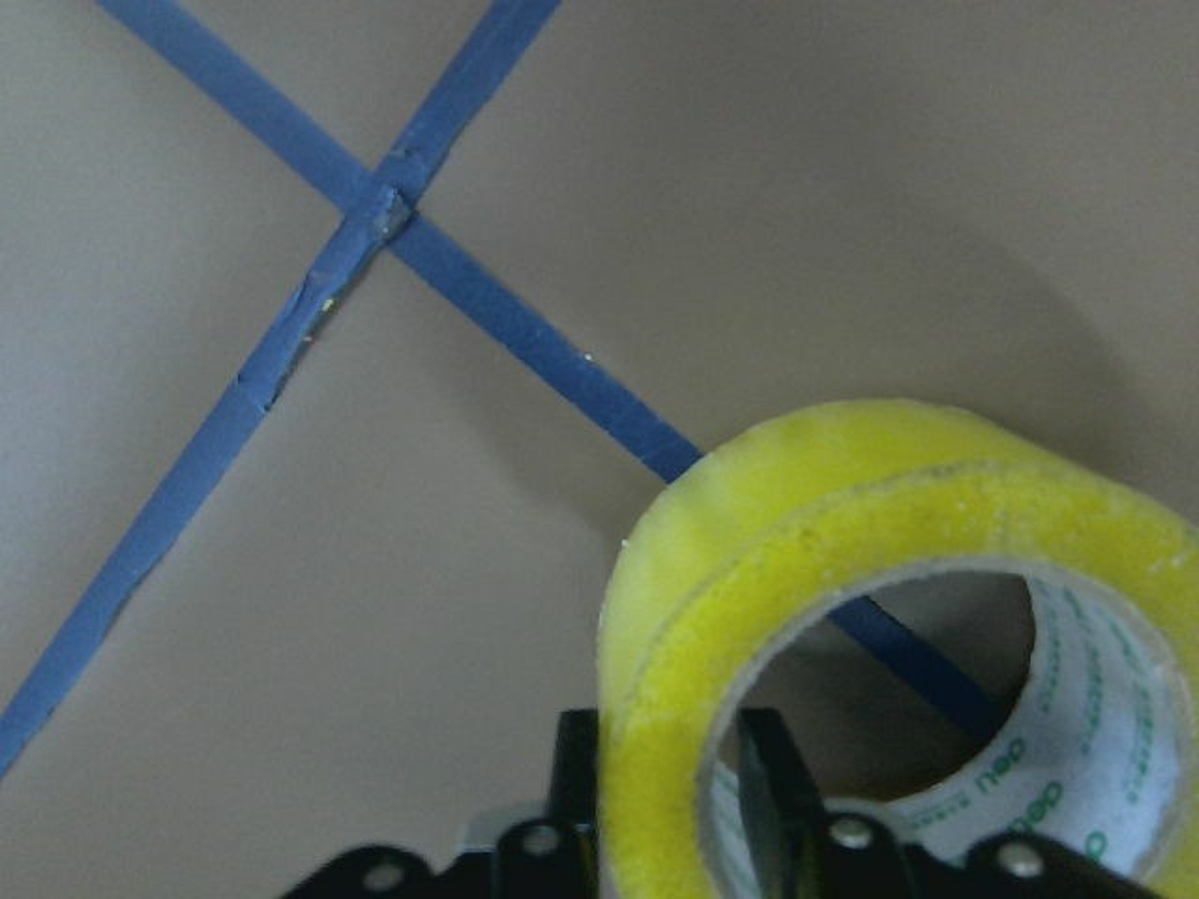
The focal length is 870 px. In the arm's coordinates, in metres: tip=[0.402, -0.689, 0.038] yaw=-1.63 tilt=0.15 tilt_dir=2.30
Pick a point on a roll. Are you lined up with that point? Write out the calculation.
Roll: pixel (834, 504)
Going straight down, the gripper lands at: (669, 769)
Gap right in the image ≈ 0.026 m
Gap up in the image ≈ 0.056 m
Image right, in the arm's axes = (cos(yaw), sin(yaw)) = (cos(-1.63), sin(-1.63)) = (-0.059, -0.998)
Image up, in the arm's axes = (-sin(yaw), cos(yaw)) = (0.998, -0.059)
Move = gap right × image right + gap up × image up = 0.026 × (-0.059, -0.998) + 0.056 × (0.998, -0.059) = (0.054, -0.029) m
New position = tip + move = (0.402, -0.689) + (0.054, -0.029) = (0.456, -0.718) m
Distance to move = √(0.054² + (-0.029)²) = 0.061 m
Lined up (within 0.02 m)? 0.061 ≥ 0.02, so no
